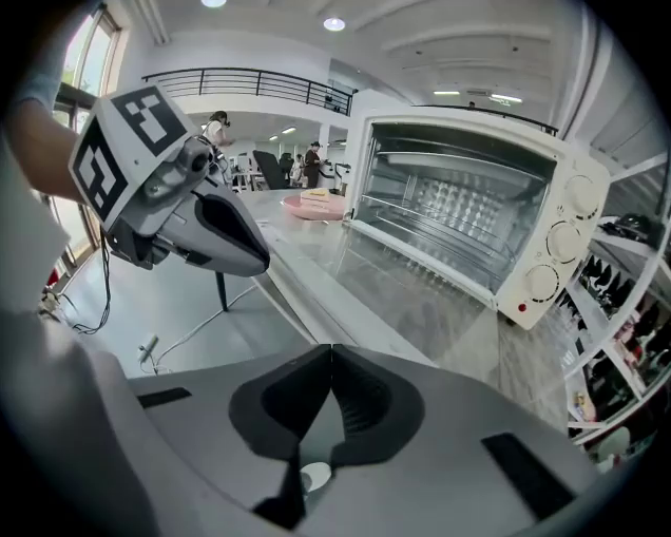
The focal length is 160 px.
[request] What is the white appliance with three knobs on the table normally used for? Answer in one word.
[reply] Cooking
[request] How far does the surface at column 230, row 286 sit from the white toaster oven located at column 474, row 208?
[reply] About 4.8 feet.
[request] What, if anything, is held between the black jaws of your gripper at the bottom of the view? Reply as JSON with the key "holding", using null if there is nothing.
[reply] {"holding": null}
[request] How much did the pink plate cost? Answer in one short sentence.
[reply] I can't tell the plate's price from this photo.
